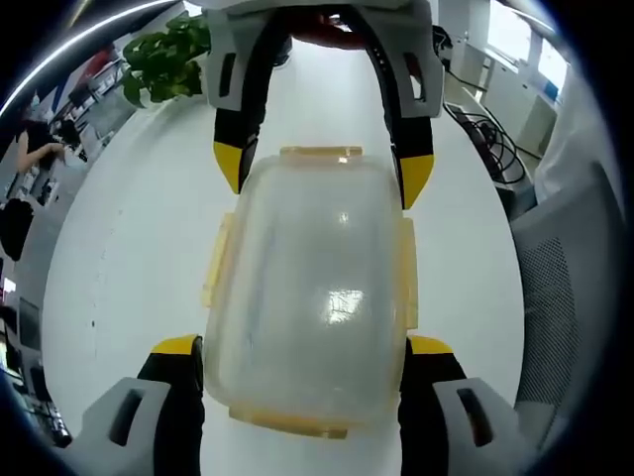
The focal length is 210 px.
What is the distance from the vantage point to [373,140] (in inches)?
9.78

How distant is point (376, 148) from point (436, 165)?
0.081 meters

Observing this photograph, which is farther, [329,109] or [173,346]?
[329,109]

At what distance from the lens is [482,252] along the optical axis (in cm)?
16.6

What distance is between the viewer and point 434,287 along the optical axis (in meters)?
0.162

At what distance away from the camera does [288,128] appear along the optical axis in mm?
282

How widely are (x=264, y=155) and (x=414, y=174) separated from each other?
0.214 m

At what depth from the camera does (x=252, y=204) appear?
16.3cm

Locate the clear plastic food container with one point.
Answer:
[307, 297]

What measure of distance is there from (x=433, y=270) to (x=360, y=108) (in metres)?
0.271

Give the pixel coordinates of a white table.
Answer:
(129, 248)

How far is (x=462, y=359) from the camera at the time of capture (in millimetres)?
129

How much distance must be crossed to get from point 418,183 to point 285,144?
0.210 m

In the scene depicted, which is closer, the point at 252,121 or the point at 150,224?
the point at 252,121

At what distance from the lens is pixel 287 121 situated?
11.47 inches

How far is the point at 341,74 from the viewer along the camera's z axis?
0.363 metres

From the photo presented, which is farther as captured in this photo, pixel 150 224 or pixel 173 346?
pixel 150 224

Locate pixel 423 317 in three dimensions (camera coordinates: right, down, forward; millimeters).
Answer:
(96, 66, 153)

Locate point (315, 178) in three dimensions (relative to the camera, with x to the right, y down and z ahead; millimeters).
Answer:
(3, -52, 170)
